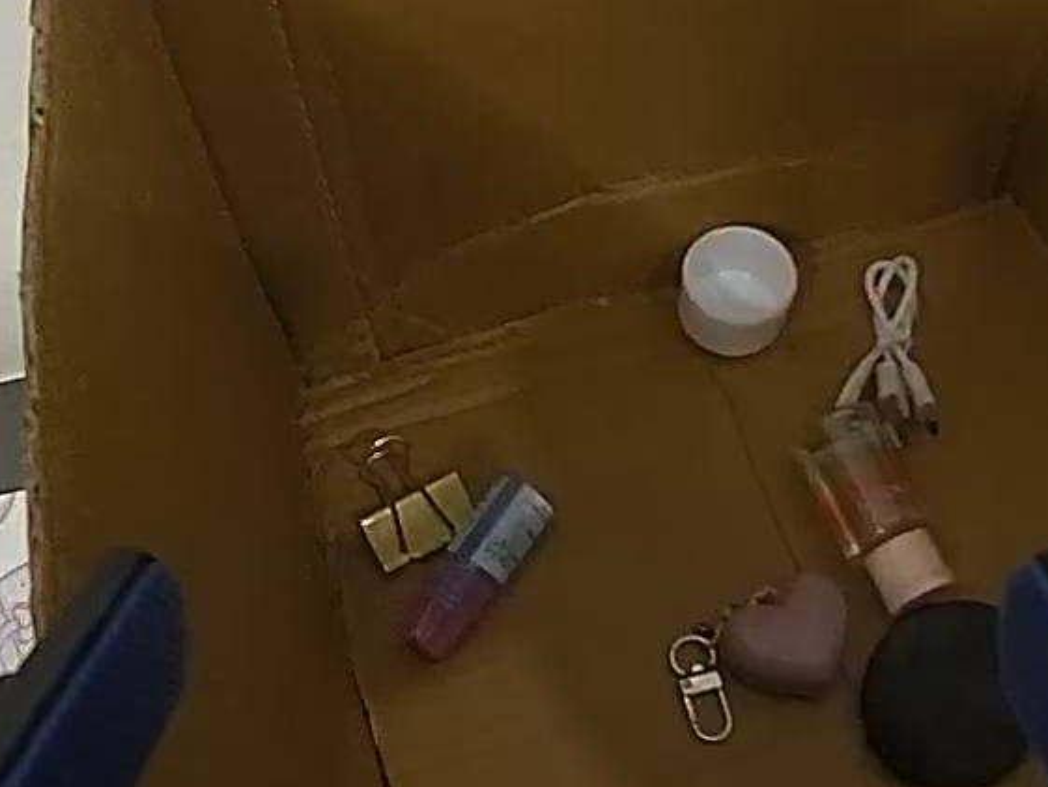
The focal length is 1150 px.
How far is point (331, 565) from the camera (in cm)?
32.4
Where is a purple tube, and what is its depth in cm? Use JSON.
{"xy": [477, 565], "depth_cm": 31.4}
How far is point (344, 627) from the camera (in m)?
0.309
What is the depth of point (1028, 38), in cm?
34.1
